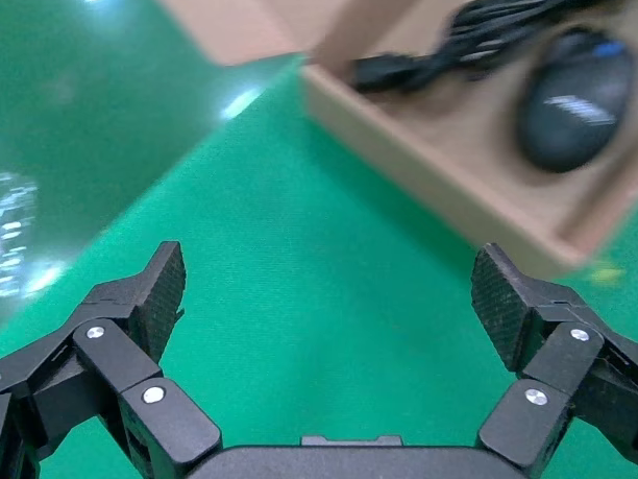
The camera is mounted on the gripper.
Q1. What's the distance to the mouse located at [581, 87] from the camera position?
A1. around 0.248 m

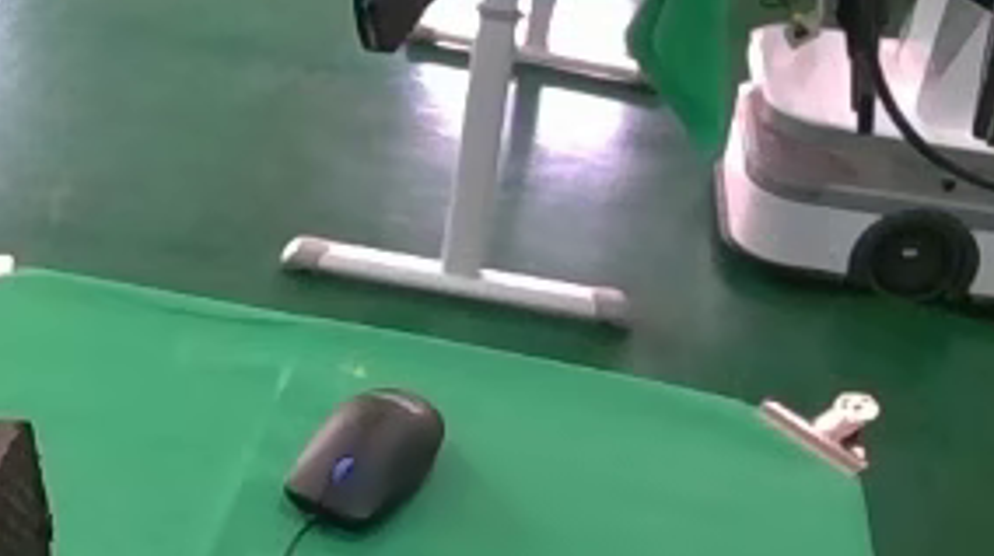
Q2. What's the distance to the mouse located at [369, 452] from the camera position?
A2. around 0.812 m

